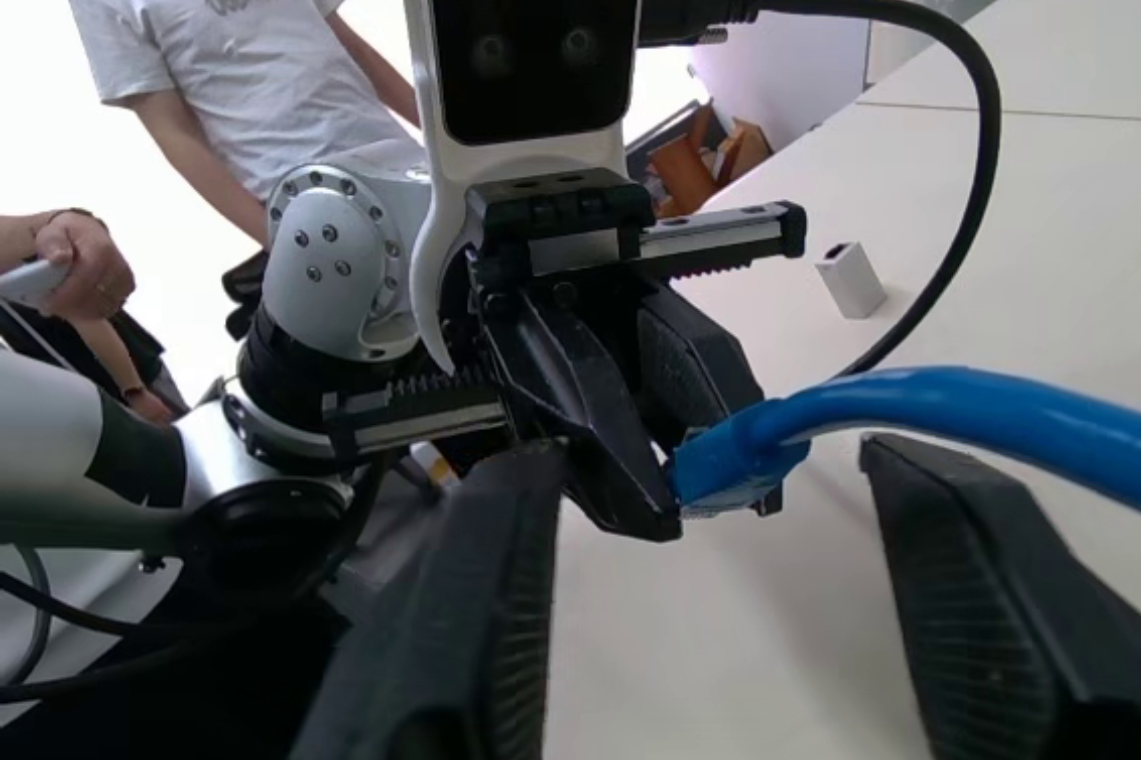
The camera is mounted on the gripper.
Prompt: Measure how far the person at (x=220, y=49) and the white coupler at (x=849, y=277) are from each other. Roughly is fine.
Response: 100 cm

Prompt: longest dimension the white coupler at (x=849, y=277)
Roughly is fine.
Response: 4 cm

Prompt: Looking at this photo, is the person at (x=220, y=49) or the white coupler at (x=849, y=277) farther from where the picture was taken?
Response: the person

